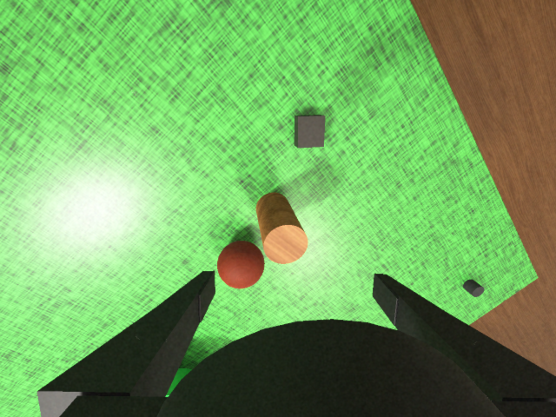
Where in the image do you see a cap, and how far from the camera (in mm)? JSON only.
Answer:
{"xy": [473, 287], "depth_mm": 407}

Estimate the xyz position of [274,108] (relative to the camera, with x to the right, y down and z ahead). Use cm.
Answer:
(-0.3, -10.6, 26.6)

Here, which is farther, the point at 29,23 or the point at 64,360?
the point at 64,360

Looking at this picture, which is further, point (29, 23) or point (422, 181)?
point (422, 181)

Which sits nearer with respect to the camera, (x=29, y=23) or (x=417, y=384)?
(x=417, y=384)

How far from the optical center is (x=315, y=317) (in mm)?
399

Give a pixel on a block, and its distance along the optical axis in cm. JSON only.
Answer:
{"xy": [309, 130], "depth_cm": 26.3}

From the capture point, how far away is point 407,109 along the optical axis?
0.29 meters

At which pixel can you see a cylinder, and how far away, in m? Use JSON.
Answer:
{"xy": [280, 229], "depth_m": 0.225}

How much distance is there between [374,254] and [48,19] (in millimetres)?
433

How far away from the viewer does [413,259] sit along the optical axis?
0.38 metres

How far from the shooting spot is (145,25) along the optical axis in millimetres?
221

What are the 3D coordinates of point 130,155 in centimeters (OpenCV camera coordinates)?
(-15.4, -5.6, 26.1)

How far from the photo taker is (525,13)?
1090mm

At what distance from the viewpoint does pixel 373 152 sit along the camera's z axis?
30.4 cm

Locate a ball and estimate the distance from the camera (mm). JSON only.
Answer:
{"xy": [241, 264], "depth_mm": 275}

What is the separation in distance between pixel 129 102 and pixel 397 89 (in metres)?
0.28

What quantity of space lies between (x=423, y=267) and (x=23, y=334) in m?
0.57

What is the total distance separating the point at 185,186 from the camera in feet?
0.93

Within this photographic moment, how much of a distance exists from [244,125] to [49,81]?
177 millimetres

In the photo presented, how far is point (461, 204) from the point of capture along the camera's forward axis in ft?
1.17
